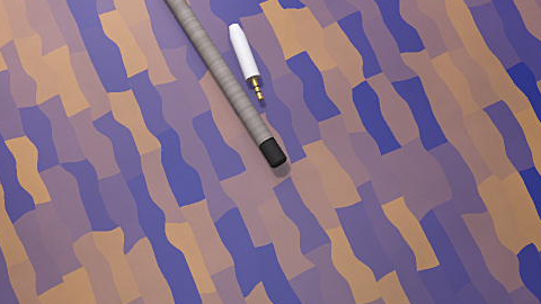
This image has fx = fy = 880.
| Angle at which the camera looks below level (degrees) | 75° |
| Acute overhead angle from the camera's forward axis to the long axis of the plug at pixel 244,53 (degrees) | 24° |
